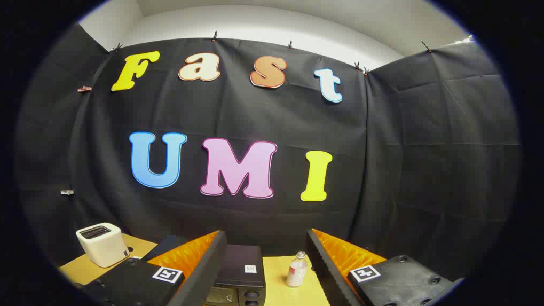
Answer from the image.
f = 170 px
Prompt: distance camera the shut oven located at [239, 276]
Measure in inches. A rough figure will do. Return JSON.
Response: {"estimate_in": 13}

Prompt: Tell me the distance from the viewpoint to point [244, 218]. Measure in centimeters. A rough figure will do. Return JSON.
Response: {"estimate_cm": 78}

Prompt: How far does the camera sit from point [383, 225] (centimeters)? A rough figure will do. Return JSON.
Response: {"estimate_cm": 77}

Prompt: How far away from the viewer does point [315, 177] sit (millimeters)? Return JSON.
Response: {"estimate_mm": 888}

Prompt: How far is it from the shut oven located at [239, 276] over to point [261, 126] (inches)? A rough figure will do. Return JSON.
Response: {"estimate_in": 28}

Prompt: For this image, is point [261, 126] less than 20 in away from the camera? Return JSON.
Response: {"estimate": false}

